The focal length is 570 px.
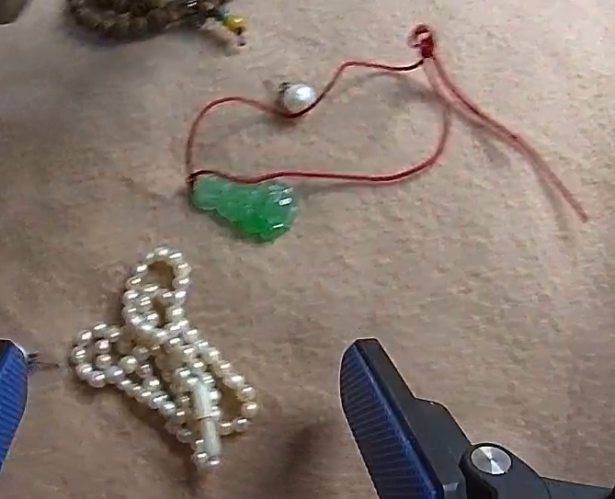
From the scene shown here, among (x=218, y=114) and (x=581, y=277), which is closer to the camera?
(x=581, y=277)

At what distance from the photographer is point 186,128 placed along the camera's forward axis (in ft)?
0.550

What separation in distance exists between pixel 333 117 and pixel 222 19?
5.3cm

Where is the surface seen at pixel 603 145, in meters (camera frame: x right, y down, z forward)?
(0.092, -0.029, 0.155)

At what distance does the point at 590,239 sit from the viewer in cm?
14.6

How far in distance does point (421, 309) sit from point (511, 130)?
0.199ft

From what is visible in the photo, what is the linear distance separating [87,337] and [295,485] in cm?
6.9

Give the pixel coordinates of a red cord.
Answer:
[353,177]

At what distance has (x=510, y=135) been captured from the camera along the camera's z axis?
0.158m

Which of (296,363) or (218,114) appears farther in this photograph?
(218,114)

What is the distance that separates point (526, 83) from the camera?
16.4cm

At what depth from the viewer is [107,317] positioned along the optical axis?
149mm

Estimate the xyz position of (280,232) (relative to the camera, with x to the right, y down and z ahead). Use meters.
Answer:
(-0.007, -0.004, 0.153)

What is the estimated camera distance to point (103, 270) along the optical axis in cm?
15.4

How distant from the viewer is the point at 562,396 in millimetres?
133

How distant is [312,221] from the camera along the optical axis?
0.154 m

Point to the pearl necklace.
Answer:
(167, 352)

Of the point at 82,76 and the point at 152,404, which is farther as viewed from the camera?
the point at 82,76
